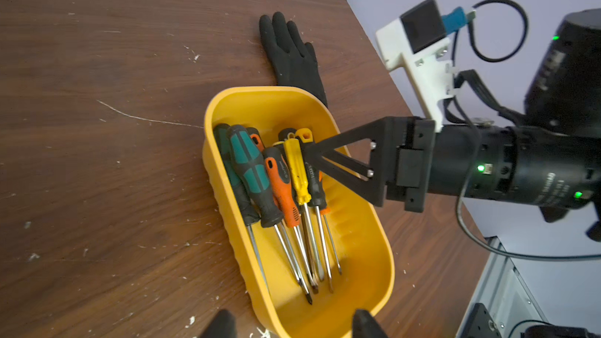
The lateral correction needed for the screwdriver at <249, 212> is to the left.
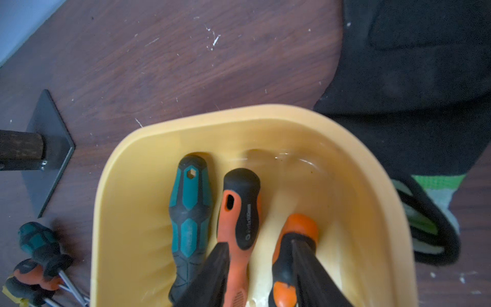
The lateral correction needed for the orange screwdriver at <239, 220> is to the left.
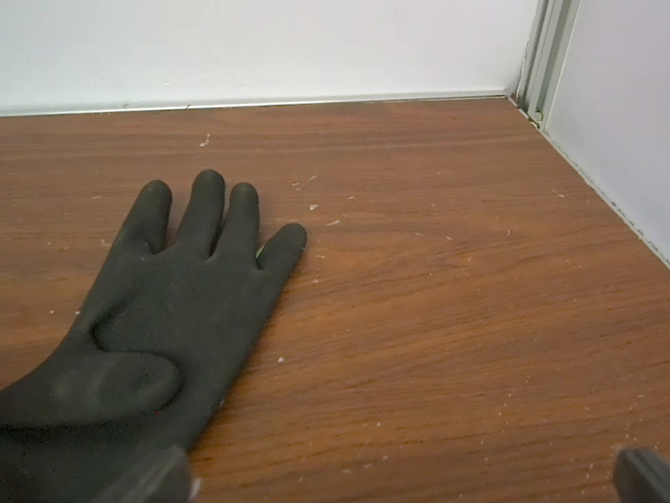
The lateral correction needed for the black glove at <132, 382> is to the left.
